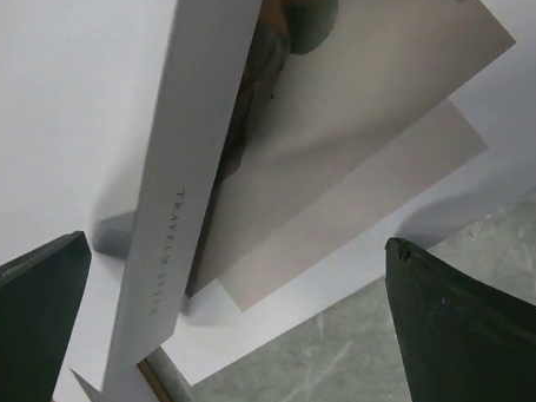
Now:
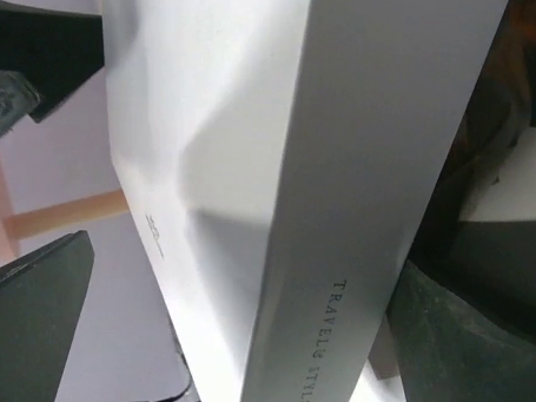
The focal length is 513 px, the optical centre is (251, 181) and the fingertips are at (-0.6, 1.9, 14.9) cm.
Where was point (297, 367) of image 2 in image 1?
[151, 274]
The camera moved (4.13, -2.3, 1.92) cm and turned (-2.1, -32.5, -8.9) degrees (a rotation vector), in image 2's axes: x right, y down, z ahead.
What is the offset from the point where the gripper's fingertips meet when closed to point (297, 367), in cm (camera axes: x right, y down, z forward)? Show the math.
Match in image 1: (151, 274)
Lens distortion: small
Without the rotation = (151, 274) rotated by (2.1, 32.5, 8.9) degrees = (438, 265)
Parallax in x = 438 - 297 = 141 px
Pixels from centre = 438 - 251 = 187 px
Depth = (focal length · move right - pixels from centre · move ahead) / parallax = (513 · 4.13 - 187 · 1.92) / 141 = (2118.69 - 359.04) / 141 = 1759.65 / 141 = 12.5 cm
Right of the camera = (x - centre x) · depth / focal length = (297 - 251) · 12.5 / 513 = 1.1 cm
Down from the camera = (y - centre y) · depth / focal length = (367 - 181) · 12.5 / 513 = 4.5 cm
From the fingertips = (right, down, depth) - fingertips = (1.1, 4.5, 12.5) - (-0.6, 1.9, 14.9) = (1.7, 2.6, -2.4) cm
Between the fingers? maybe
